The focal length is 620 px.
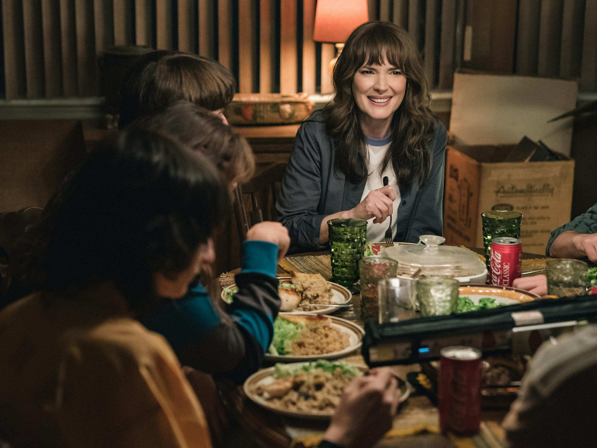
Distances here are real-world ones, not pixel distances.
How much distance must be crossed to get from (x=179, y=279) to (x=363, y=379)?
0.33m

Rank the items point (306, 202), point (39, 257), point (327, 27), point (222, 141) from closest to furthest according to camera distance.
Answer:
point (39, 257)
point (222, 141)
point (306, 202)
point (327, 27)

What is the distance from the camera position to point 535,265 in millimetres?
1817

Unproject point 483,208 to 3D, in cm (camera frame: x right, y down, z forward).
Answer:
(95, -8, 322)

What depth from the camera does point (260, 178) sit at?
231 cm

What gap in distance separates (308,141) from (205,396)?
1.12 metres

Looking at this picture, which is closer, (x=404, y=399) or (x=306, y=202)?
(x=404, y=399)

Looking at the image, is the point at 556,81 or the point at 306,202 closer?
the point at 306,202

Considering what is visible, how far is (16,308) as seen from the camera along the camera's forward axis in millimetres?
909

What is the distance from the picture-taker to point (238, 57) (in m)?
3.94

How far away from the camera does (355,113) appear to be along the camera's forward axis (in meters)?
2.32

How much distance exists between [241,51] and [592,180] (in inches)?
90.2

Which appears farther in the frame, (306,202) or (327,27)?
(327,27)

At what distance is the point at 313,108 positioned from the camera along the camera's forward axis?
404 cm

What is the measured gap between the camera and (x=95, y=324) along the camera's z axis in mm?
803

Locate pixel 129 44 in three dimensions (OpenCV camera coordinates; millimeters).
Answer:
(-1016, -1075, 3746)

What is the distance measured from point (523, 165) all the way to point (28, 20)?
2893 mm

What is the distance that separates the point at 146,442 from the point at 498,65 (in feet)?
12.1

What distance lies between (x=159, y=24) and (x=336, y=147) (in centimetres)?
200

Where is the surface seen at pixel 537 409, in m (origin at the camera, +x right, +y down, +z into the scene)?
(0.27, 0.21, 0.70)

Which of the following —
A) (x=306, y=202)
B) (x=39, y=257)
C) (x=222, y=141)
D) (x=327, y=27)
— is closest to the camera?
(x=39, y=257)

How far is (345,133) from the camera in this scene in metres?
2.28

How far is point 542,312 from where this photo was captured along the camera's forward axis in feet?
3.48
